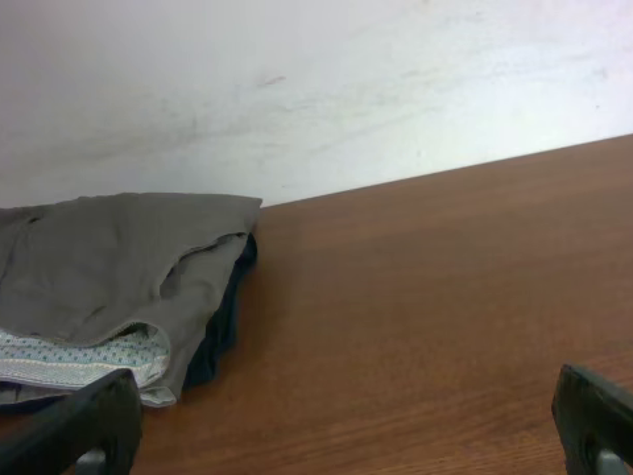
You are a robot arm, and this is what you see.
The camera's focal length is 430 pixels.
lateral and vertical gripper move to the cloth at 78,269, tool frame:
left 243 millimetres, down 120 millimetres
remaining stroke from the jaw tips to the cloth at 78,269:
257 millimetres
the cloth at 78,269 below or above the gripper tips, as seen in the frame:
above
